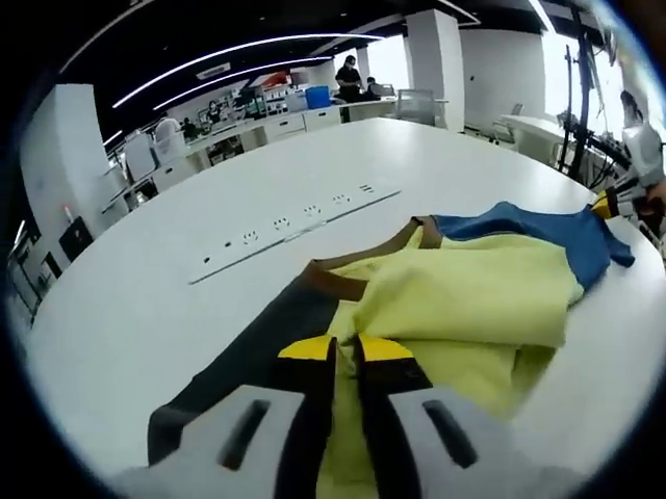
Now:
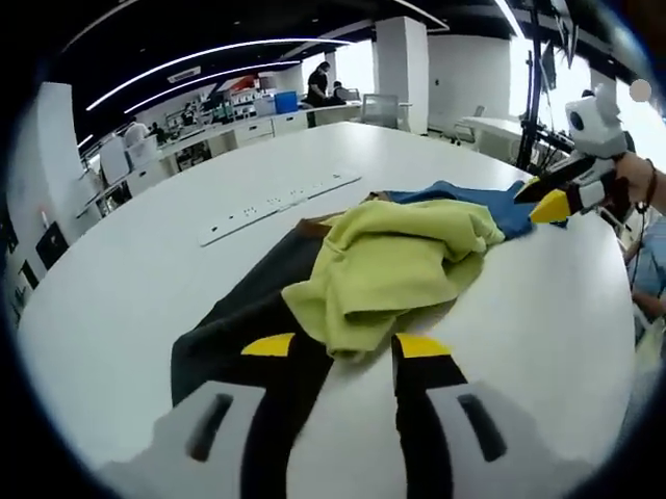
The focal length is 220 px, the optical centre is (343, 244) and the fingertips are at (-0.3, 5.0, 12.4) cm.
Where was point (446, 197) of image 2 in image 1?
[512, 229]
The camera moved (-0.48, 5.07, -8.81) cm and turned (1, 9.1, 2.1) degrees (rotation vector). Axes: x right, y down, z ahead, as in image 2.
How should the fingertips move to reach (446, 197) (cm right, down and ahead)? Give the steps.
Same point in image 1: (512, 229)
Lens distortion: too large to triangulate
Depth by eye ≈ 29.1 cm
Right of the camera ≈ 15.2 cm
Down from the camera ≈ -7.0 cm
From the fingertips = (right, down, depth) - fingertips = (15.2, -7.0, 29.1) - (-0.3, 5.0, 12.4) = (15.5, -12.0, 16.7) cm
Between the fingers? no
